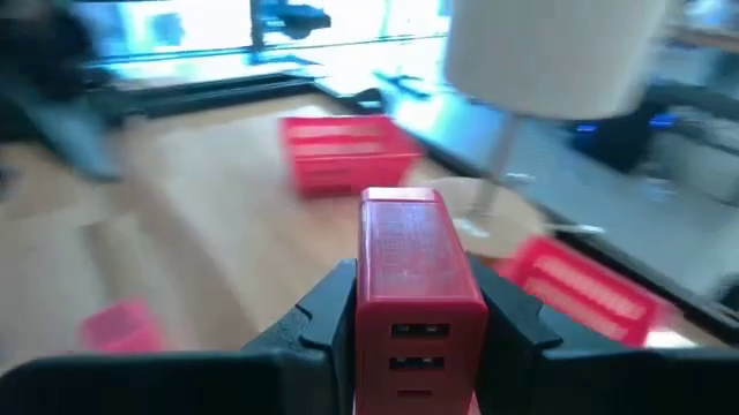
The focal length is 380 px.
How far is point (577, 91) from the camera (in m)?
0.243
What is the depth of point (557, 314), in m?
0.071
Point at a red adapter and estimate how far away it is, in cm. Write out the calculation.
Location: (422, 310)
Edge pixels: (357, 301), (483, 301)
Apparent span = 483 - 357 = 126 px
Actual span ≈ 2.5 cm
Depth = focal length × actual span / apparent span = 380 × 2.5 / 126 = 7.5 cm
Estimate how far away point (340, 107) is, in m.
0.670
